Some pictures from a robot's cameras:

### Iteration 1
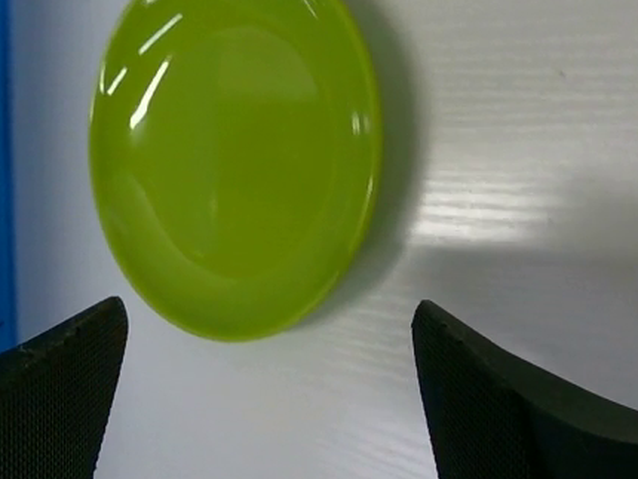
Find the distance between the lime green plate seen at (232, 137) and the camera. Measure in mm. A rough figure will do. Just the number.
230

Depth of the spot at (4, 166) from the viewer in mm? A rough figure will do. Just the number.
327


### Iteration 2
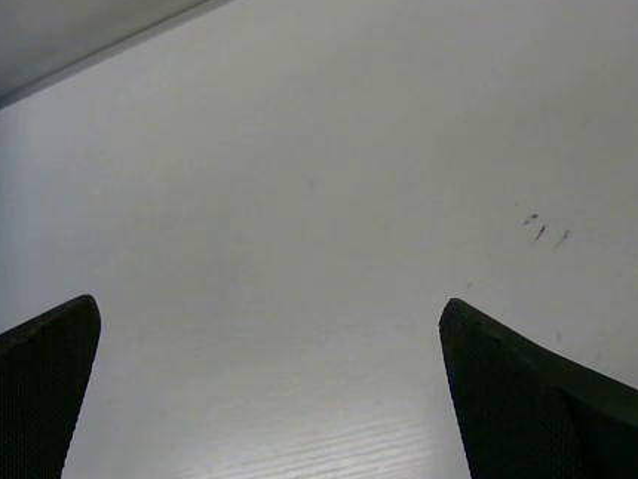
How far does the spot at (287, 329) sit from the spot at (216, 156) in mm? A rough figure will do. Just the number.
162

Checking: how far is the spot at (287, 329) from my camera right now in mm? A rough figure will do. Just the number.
409

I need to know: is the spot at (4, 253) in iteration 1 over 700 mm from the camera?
no

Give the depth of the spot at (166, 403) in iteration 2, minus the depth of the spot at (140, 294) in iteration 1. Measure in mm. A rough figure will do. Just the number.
169

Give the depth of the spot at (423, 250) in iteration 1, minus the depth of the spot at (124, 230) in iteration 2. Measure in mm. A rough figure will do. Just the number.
-291

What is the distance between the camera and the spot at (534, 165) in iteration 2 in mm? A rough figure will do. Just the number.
388

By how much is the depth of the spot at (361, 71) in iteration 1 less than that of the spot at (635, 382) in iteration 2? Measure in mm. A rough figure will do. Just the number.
145

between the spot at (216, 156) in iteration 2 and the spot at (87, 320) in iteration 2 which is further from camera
spot at (216, 156) in iteration 2

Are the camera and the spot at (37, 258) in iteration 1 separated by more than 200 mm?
yes

